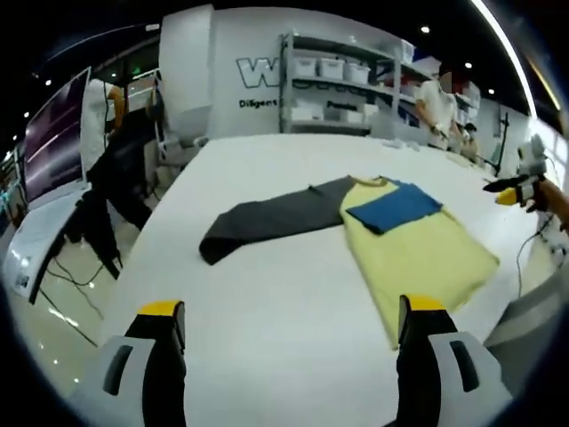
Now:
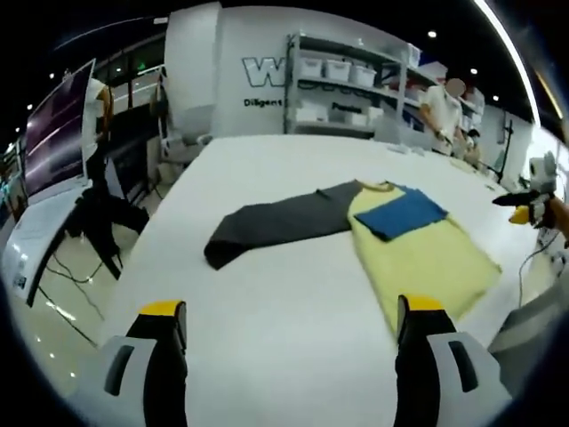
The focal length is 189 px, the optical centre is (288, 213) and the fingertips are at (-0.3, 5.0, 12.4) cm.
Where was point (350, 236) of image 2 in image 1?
[343, 230]
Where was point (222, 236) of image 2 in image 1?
[217, 233]
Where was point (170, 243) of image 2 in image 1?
[167, 241]
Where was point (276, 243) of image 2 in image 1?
[270, 238]
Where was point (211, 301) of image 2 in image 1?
[206, 296]
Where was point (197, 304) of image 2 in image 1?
[195, 302]
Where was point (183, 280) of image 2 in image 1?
[180, 278]
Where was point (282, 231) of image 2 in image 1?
[275, 227]
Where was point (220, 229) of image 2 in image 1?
[215, 226]
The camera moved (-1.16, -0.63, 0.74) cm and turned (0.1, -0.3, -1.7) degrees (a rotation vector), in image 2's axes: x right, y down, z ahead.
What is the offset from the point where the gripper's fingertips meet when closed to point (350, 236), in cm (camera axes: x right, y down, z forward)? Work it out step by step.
In image 1: (343, 230)
Lens distortion: small
With the camera's turn undone = (343, 230) rotated by (-0.1, 0.3, 1.7) degrees = (344, 232)
Disparity in x = 344 − 350 = -6 px, too small to triangulate
Depth by eye ≈ 32.1 cm
Right of the camera ≈ 11.1 cm
Down from the camera ≈ 4.1 cm
From the fingertips = (right, down, depth) − fingertips = (11.1, 4.1, 32.1) − (-0.3, 5.0, 12.4) = (11.4, -0.9, 19.7) cm
If I closed now, would that point be between the fingertips? no
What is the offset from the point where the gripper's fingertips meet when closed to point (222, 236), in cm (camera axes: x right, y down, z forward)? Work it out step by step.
In image 1: (217, 233)
Lens distortion: small
With the camera's turn undone = (217, 233) rotated by (-0.1, 0.3, 1.7) degrees = (218, 231)
Disparity in y = 231 − 236 = -5 px, too small to triangulate
Depth by eye ≈ 28.8 cm
Right of the camera ≈ -10.5 cm
Down from the camera ≈ 3.8 cm
From the fingertips = (right, down, depth) − fingertips = (-10.5, 3.8, 28.8) − (-0.3, 5.0, 12.4) = (-10.2, -1.2, 16.4) cm
If I closed now, would that point be between the fingertips? no
